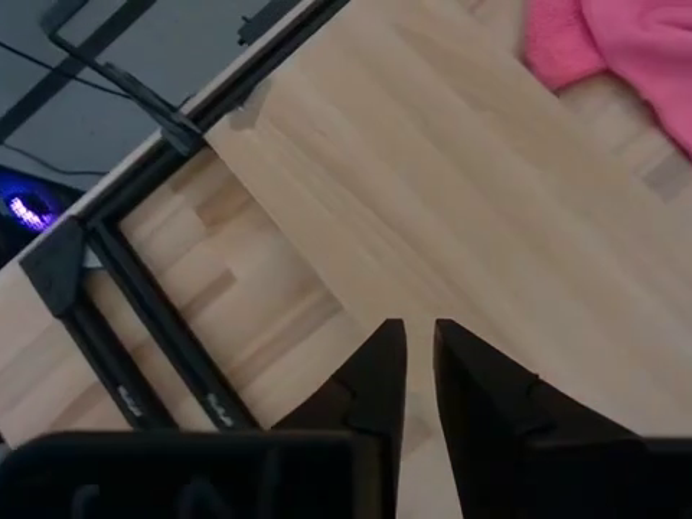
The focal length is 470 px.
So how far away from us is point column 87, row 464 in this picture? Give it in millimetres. about 36 millimetres
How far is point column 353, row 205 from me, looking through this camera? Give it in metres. about 0.319 metres
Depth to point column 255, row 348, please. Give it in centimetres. about 36.9 centimetres
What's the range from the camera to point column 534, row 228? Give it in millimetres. about 291 millimetres
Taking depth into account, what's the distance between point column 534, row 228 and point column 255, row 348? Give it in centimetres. about 22.4 centimetres
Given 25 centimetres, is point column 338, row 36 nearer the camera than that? no
